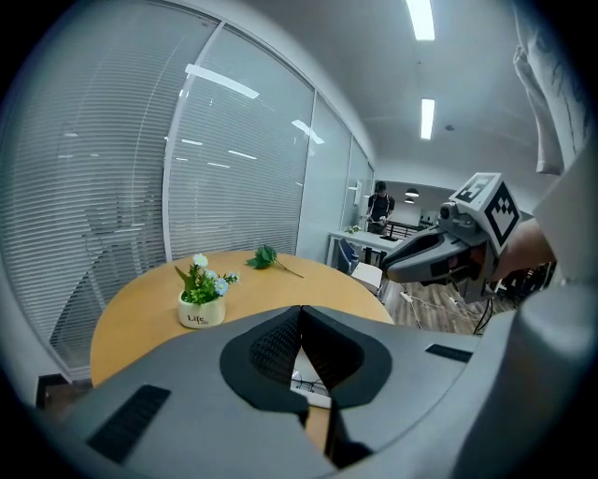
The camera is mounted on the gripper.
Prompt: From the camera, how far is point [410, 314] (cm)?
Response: 140 cm

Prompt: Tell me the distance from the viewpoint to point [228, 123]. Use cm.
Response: 69 cm

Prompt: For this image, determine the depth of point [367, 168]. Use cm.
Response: 303 cm

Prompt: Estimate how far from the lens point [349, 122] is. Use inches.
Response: 74 in

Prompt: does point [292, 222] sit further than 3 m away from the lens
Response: no

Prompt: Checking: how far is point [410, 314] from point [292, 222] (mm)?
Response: 1861 mm

